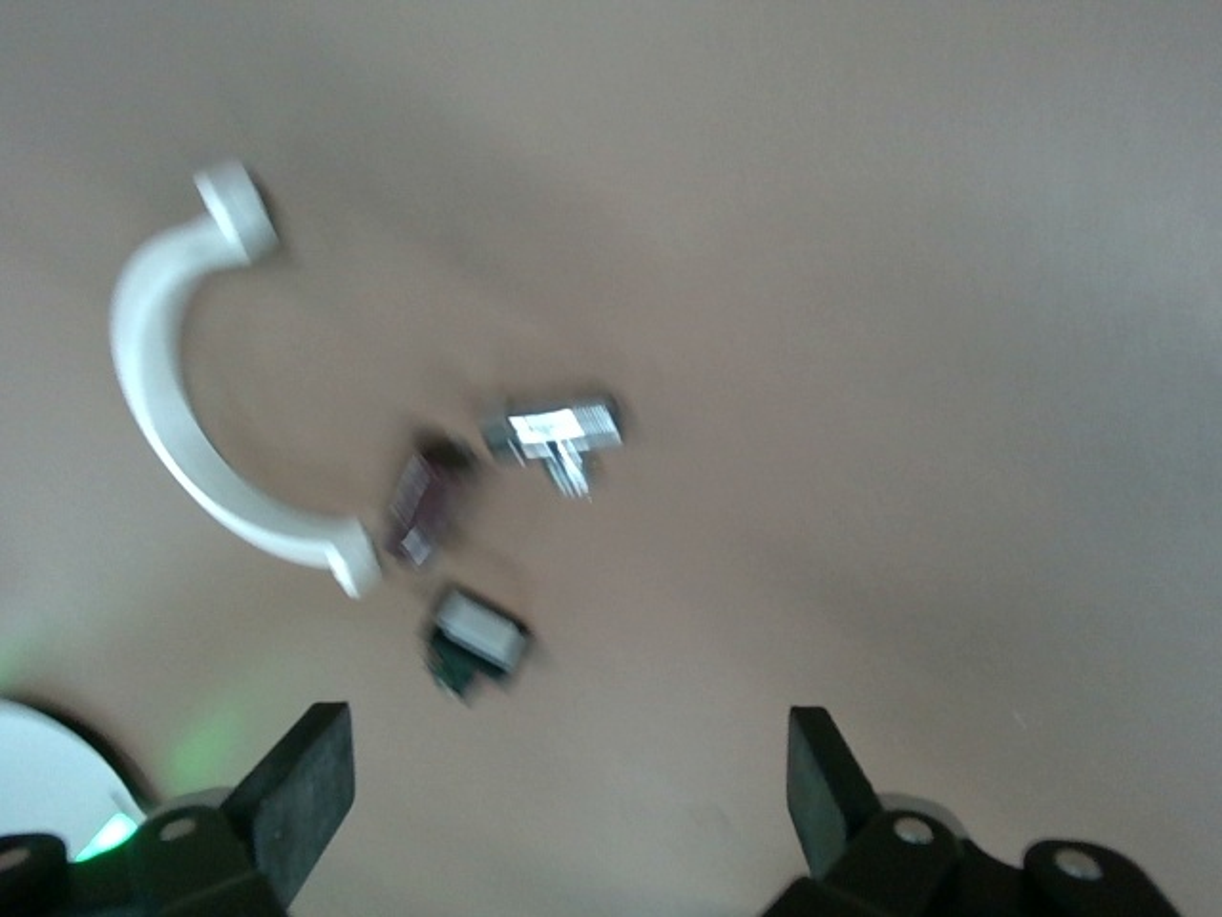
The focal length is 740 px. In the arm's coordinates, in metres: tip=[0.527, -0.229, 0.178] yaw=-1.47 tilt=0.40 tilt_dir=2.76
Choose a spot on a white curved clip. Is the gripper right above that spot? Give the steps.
White curved clip: pixel (153, 371)
Where the gripper would land: (672, 430)
Offset right in the picture ≈ -0.250 m
Offset up in the picture ≈ 0.021 m
Picture right, in the arm's axes = (cos(yaw), sin(yaw)) = (cos(-1.47), sin(-1.47)) = (0.101, -0.995)
Picture up, in the arm's axes = (-sin(yaw), cos(yaw)) = (0.995, 0.101)
Move = offset right * picture right + offset up * picture up = -0.250 * (0.101, -0.995) + 0.021 * (0.995, 0.101) = (-0.004, 0.251) m
Target = tip + move = (0.527, -0.229) + (-0.004, 0.251) = (0.523, 0.022) m
Distance to move = sqrt((-0.004)^2 + 0.251^2) = 0.251 m
Lined up (within 0.02 m)? 0.251 >= 0.02, so no
